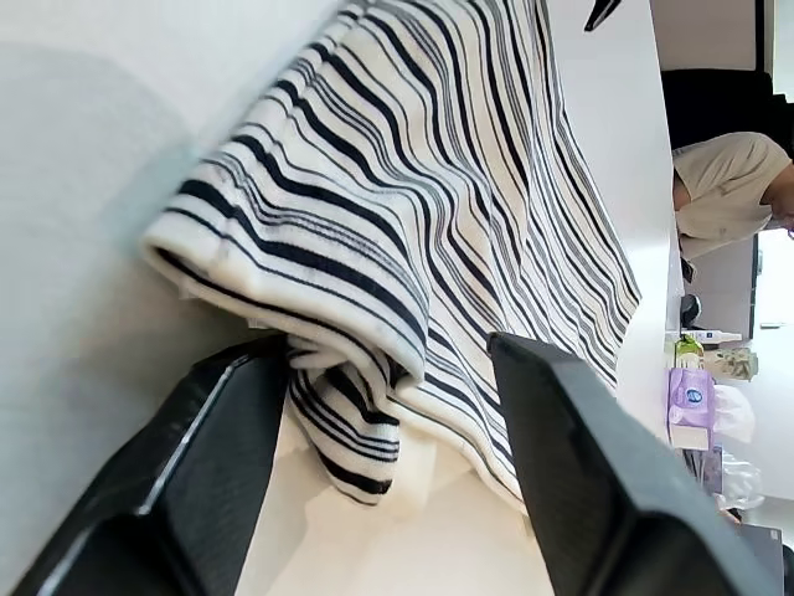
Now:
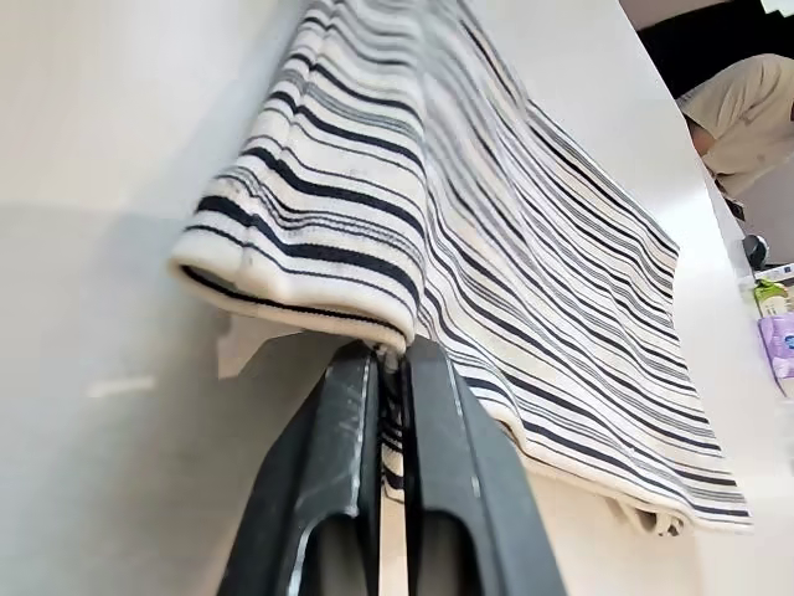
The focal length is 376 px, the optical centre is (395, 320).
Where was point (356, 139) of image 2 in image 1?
moved
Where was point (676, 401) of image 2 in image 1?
hidden
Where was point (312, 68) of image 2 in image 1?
moved
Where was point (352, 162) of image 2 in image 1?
moved
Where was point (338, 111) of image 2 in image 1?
moved
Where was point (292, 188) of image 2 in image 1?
moved
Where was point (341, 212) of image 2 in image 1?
moved
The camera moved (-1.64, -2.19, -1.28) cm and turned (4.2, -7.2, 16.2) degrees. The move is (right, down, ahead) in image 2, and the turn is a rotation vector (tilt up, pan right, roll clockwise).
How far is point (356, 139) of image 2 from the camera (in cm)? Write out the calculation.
In image 1: it moved, so can't triangulate
Depth by eye ≈ 10.8 cm
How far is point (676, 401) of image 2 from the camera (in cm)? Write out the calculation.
In image 1: hidden, so can't triangulate
Depth by eye ≈ 25.5 cm
